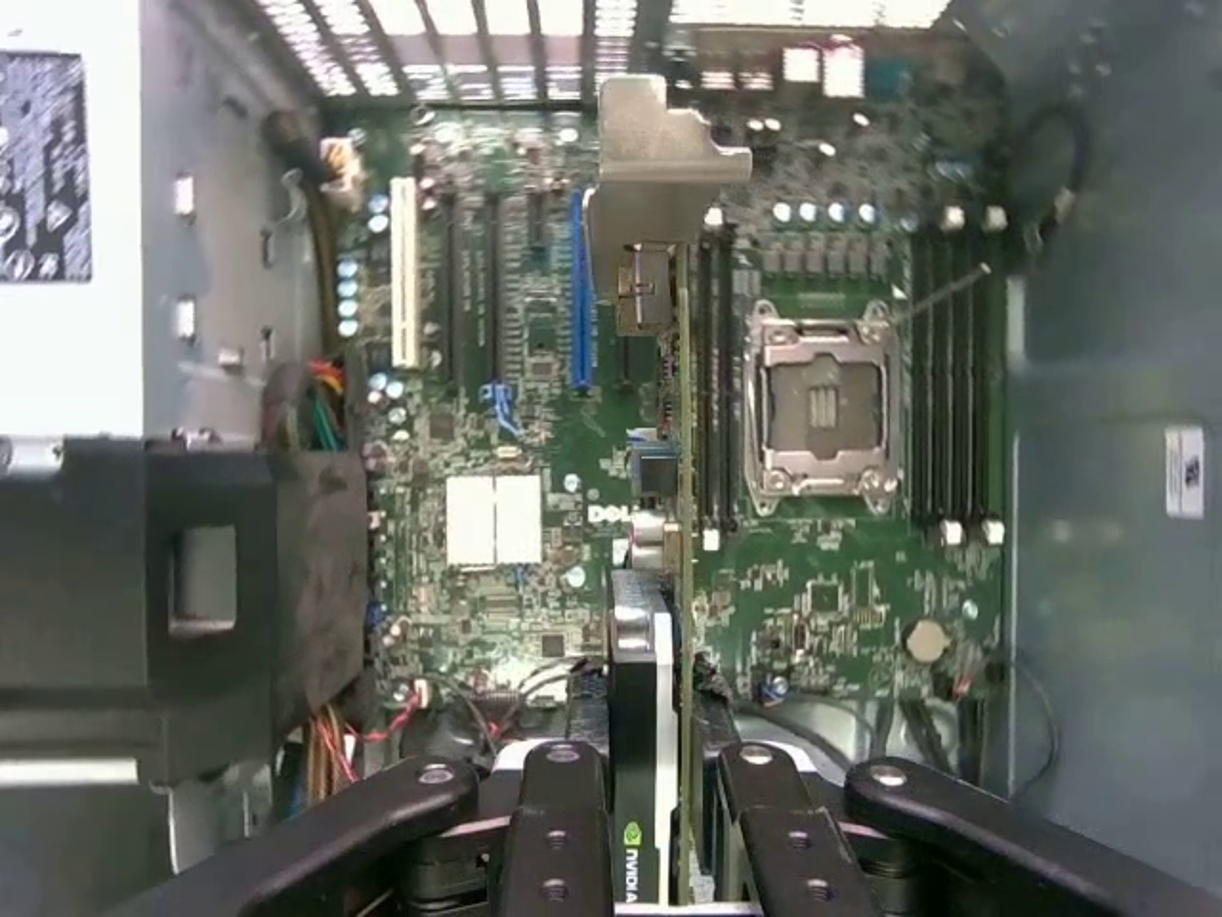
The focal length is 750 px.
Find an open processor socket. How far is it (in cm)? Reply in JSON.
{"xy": [825, 402], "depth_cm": 36.1}
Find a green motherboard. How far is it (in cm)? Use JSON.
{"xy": [506, 518], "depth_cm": 35.3}
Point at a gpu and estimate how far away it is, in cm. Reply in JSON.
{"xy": [648, 660], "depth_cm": 13.2}
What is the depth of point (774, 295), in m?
0.361
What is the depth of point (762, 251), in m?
0.361
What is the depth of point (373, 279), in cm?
35.4
